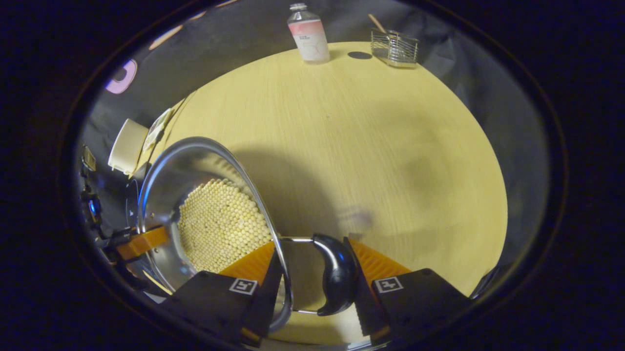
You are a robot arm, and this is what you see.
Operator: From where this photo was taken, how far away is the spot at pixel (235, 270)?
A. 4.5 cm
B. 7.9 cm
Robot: B
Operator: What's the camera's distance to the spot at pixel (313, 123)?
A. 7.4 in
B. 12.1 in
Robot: A
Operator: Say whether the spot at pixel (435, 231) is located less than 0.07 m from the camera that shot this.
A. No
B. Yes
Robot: A
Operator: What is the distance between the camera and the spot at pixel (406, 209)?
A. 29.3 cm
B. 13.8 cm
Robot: B
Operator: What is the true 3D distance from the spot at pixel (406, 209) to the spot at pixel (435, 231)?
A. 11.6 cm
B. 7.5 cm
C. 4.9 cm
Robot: C
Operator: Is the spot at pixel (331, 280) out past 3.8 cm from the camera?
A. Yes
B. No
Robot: A
